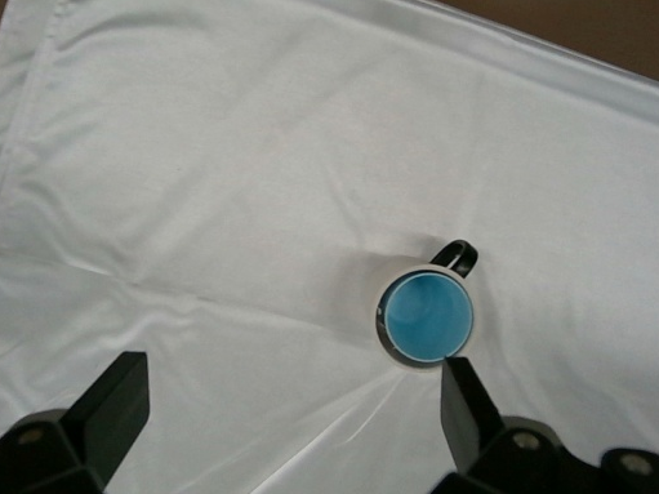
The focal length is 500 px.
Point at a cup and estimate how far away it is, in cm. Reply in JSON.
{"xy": [422, 301], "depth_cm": 44.6}
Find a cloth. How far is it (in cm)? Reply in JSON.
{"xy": [222, 123], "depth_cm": 50.0}
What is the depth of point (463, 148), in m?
0.512
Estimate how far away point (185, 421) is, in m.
0.498
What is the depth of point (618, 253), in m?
0.520
